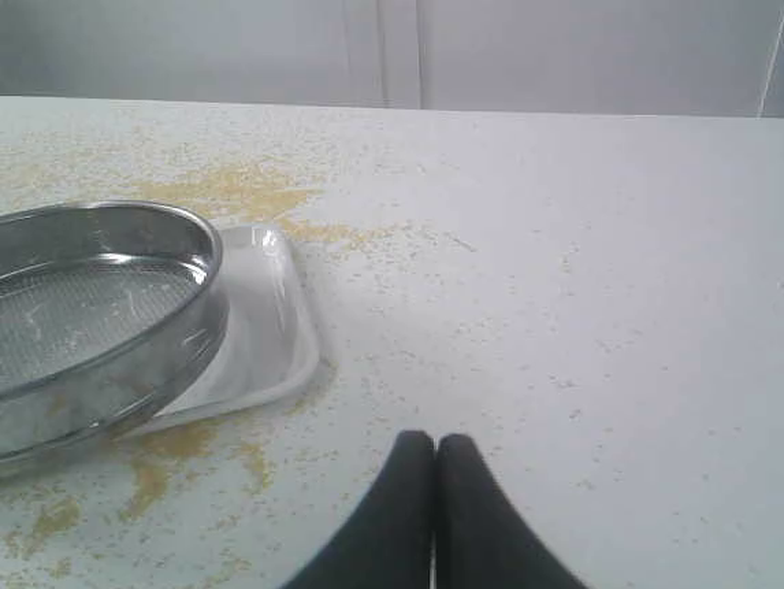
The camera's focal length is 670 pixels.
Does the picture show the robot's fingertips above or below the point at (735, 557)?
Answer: The robot's fingertips appear above the point at (735, 557) in the picture.
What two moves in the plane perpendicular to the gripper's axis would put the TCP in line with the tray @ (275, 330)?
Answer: Aligning the claw with the tray @ (275, 330) in the tool frame takes 9.5 centimeters to the left and 8.9 centimeters down.
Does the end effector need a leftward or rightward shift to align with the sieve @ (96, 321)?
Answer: Pretty sure it's left.
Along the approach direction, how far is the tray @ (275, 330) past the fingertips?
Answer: Estimated 28.1 centimeters.
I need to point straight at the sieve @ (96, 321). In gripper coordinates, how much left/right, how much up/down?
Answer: The gripper should go 20.6 centimeters to the left and 8.6 centimeters down.
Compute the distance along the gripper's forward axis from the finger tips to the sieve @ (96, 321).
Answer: 29.1 centimeters more.
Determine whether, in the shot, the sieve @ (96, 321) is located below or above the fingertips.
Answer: In the shot, the sieve @ (96, 321) is above the fingertips.
